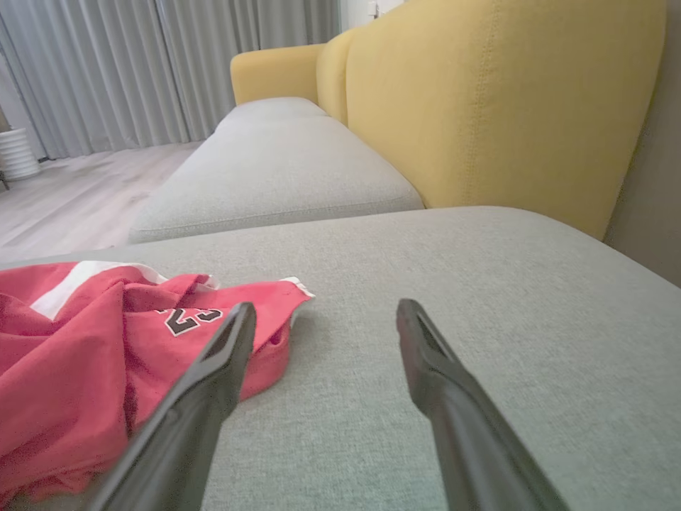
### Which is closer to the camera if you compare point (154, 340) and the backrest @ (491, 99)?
Point (154, 340).

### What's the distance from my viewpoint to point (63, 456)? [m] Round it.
Approximately 0.14 meters.

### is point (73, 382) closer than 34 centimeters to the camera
Yes.

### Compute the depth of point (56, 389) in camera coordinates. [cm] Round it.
Approximately 15 centimeters.

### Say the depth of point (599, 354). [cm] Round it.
Approximately 22 centimeters.

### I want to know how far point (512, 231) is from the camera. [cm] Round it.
Approximately 40 centimeters.

